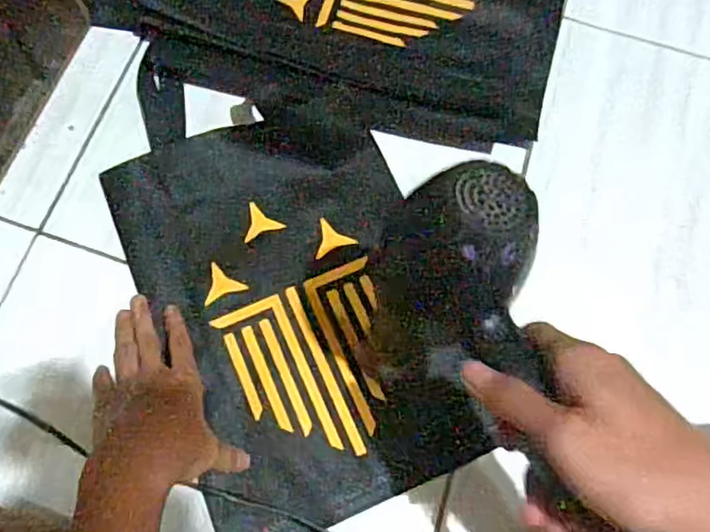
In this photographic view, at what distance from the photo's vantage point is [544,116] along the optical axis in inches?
25.28

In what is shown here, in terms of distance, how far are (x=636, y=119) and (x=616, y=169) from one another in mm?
64

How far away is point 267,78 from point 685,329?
17.54 inches

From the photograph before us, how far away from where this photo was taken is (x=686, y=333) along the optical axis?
0.60m

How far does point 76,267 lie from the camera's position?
0.56m

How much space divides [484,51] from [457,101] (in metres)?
0.06

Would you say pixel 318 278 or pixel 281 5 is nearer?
pixel 318 278

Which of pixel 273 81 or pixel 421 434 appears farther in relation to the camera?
pixel 273 81

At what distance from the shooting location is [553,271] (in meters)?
0.60

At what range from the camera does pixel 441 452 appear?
0.53 m

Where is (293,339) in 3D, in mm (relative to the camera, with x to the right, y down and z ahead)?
(-53, 62, 552)

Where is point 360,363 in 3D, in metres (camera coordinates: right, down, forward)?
(0.003, 0.081, 0.551)

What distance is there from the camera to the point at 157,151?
0.59 metres

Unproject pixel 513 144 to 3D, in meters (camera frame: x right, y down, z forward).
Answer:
(0.153, -0.120, 0.634)

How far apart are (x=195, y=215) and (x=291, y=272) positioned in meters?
0.10

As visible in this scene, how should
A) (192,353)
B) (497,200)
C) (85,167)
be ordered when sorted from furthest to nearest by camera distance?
1. (85,167)
2. (192,353)
3. (497,200)

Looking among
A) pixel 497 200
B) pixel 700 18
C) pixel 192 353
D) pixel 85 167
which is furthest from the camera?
pixel 700 18

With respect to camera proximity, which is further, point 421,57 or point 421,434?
point 421,57

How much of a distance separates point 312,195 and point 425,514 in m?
0.28

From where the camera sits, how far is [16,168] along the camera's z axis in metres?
0.58

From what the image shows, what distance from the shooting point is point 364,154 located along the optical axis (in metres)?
0.60

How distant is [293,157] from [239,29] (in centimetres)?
14.7

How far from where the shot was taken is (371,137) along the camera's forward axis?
603 mm
